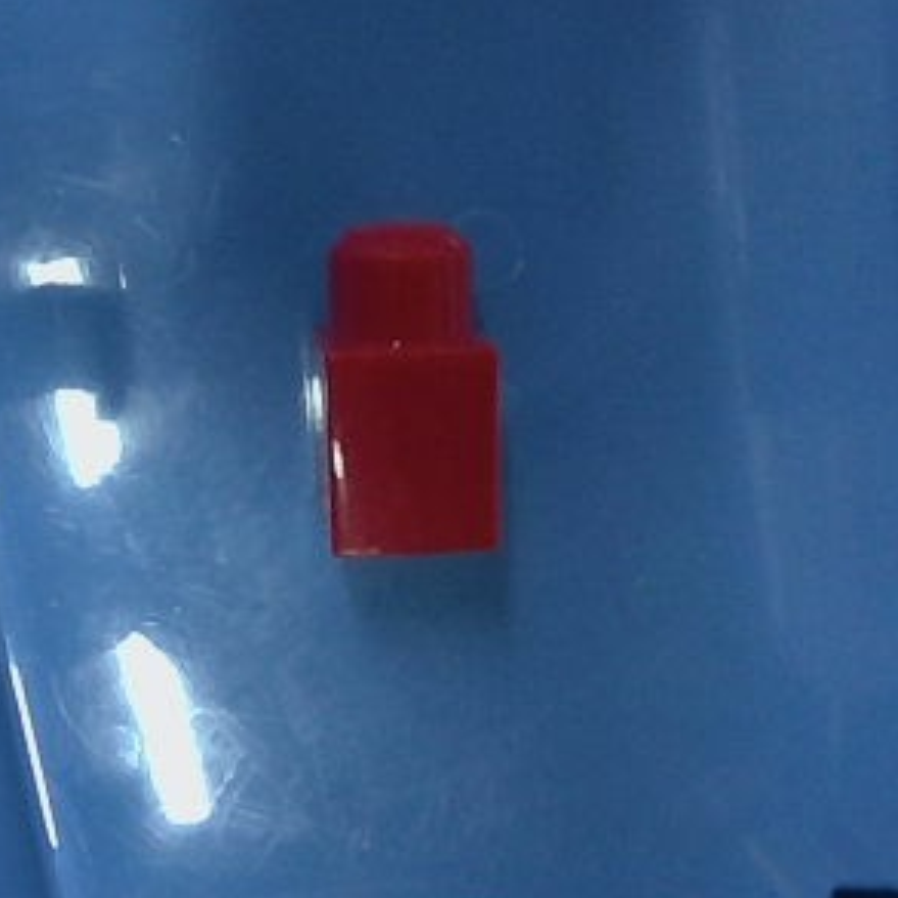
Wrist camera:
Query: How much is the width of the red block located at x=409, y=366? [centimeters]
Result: 3.1 cm
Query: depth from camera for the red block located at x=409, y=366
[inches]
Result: 9.8 in
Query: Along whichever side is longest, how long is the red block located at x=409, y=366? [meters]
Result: 0.061 m
